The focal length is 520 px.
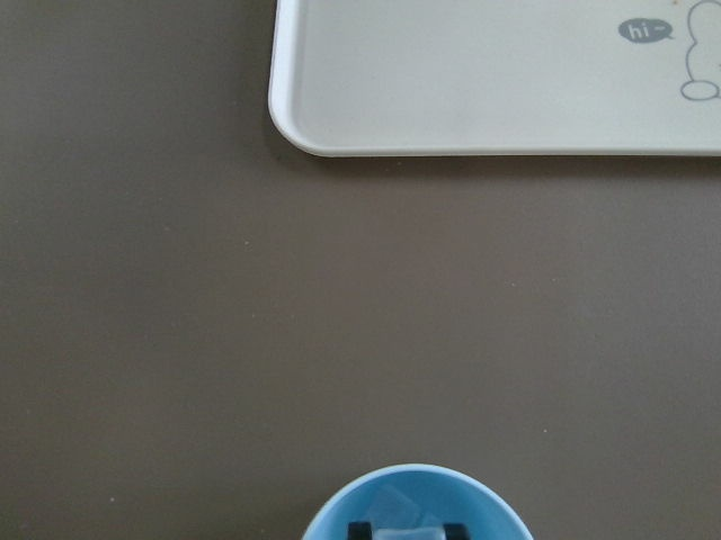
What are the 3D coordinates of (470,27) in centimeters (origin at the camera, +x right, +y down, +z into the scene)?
(6.1, -13.5, 29.2)

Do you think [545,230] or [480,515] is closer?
[480,515]

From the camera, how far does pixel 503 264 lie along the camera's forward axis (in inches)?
10.14

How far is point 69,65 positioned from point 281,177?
15.2 cm

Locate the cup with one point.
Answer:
[416, 494]

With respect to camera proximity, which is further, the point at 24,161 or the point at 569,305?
the point at 24,161

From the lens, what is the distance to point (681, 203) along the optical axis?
0.258 metres

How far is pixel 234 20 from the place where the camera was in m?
0.308

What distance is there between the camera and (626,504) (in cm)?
22.6

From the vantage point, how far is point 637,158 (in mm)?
266

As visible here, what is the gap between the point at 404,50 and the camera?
0.291 m

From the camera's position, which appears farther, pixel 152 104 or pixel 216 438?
pixel 152 104

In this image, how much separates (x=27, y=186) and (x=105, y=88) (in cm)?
7.1

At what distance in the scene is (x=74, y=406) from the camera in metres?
0.257

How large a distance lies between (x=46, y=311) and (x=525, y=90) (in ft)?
0.912

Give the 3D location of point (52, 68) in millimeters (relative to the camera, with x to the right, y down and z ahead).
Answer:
(-185, -120, 310)

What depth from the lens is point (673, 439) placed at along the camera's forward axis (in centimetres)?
23.1

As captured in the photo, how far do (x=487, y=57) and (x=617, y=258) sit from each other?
128 mm

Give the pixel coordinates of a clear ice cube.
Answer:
(409,534)
